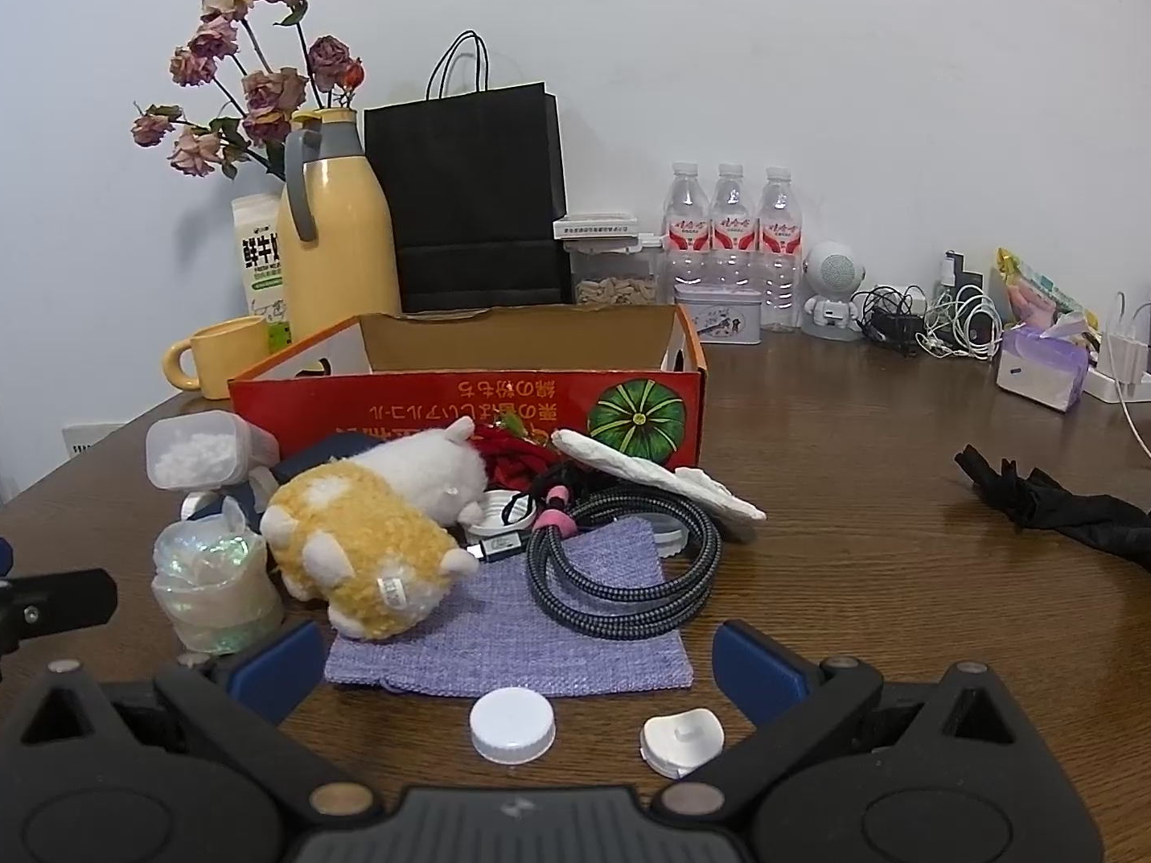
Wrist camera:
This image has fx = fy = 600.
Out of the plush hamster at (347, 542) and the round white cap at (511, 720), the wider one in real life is the plush hamster.
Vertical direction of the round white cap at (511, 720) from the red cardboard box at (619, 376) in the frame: down
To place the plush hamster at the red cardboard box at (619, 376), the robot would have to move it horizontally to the right in the image.
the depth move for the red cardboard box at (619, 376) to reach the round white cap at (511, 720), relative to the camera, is closer
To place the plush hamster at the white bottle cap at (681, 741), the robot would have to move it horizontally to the right in the image.
